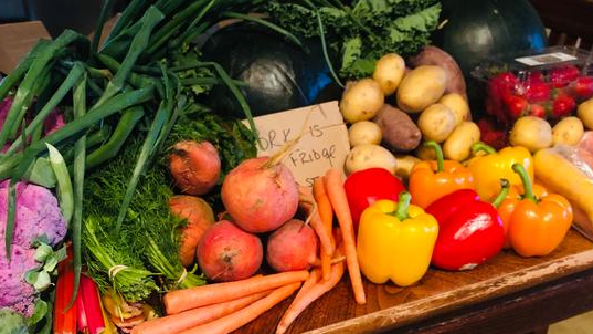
What's the range from the camera to the watermelon @ column 267, row 71? I need it in metres.
1.31
Please estimate the real-world length of the carrot @ column 228, row 291, taking its longest visible dimension. I need it in metres.
0.18
Which is nearer to us in this shot, the carrot @ column 228, row 291 or the green leafy vegetable @ column 372, row 18?
carrot
